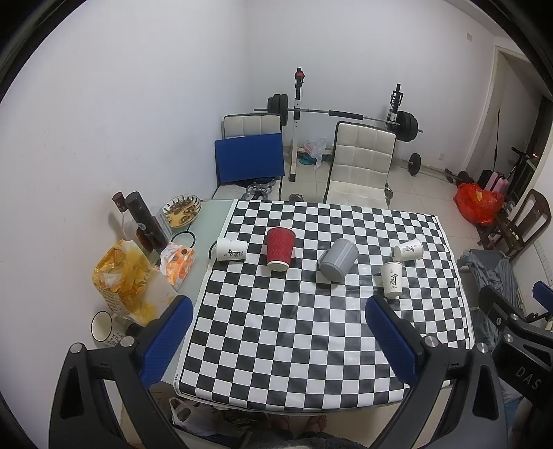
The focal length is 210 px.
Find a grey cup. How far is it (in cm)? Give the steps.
Location: (337, 261)
Endpoints: (326, 277), (350, 241)
Size in pixels = sqrt((350 - 326)**2 + (277 - 241)**2) = 43 px
Physical size ~ 12.3 cm
Depth = focal length * physical size / size in pixels = 210 * 12.3 / 43 = 60.1 cm
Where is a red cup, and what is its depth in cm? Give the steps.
Location: (281, 239)
Endpoints: (281, 227), (281, 271)
Size in pixels = 271 - 227 = 44 px
Physical size ~ 12.7 cm
Depth = focal length * physical size / size in pixels = 210 * 12.7 / 44 = 60.6 cm
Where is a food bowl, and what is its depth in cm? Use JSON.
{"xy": [181, 211], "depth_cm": 78.9}
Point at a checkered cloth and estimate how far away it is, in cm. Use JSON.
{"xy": [289, 340], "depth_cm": 49.4}
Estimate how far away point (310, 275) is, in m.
0.618
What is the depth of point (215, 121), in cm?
120.1
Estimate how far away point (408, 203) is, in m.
1.920
